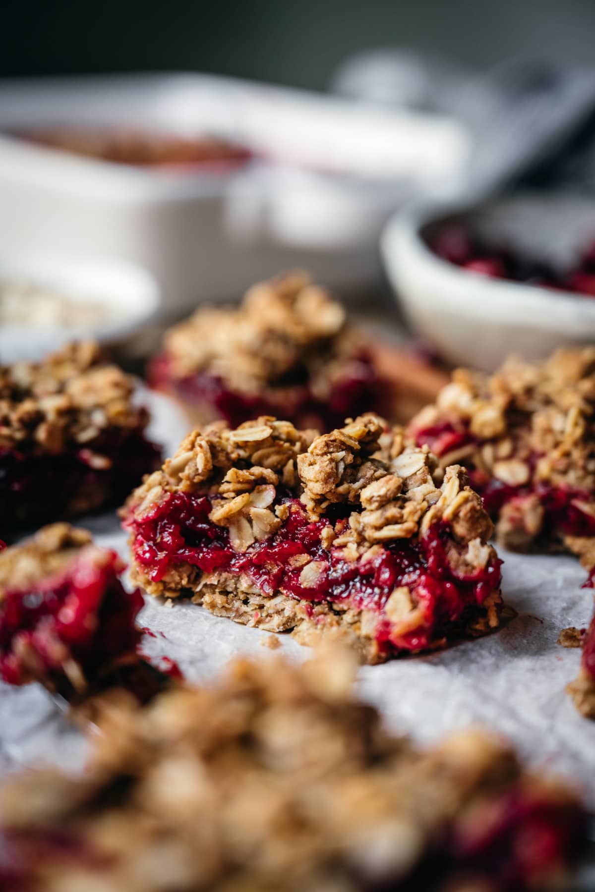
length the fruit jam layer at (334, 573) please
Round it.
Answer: roughly 6 cm
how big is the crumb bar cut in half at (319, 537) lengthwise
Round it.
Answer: roughly 7 cm
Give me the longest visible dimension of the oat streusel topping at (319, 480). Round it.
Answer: roughly 6 cm
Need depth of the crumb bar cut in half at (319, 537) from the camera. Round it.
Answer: roughly 24 cm
